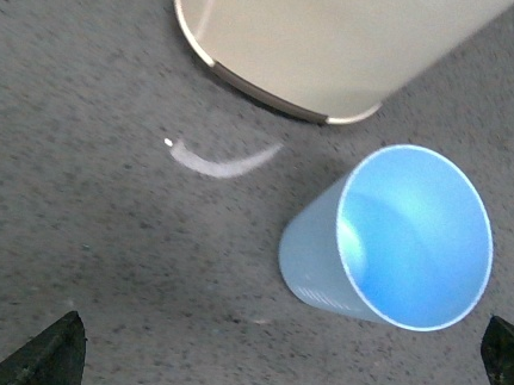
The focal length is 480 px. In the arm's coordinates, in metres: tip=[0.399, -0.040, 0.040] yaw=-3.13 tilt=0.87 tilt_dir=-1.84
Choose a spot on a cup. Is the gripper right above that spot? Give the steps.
Cup: pixel (391, 247)
Going straight down, the gripper lands at: (158, 365)
Gap right in the image ~ 0.115 m
Gap up in the image ~ 0.064 m
Image right, in the arm's axes = (cos(yaw), sin(yaw)) = (cos(-3.13), sin(-3.13)) = (-1.000, -0.012)
Image up, in the arm's axes = (-sin(yaw), cos(yaw)) = (0.012, -1.000)
Move = gap right * image right + gap up * image up = 0.115 * (-1.000, -0.012) + 0.064 * (0.012, -1.000) = (-0.114, -0.065) m
Target = tip + move = (0.399, -0.040) + (-0.114, -0.065) = (0.285, -0.105) m
Length of the move = sqrt((-0.114)**2 + (-0.065)**2) = 0.131 m
Lined up (within 0.02 m)? 0.131 >= 0.02, so no
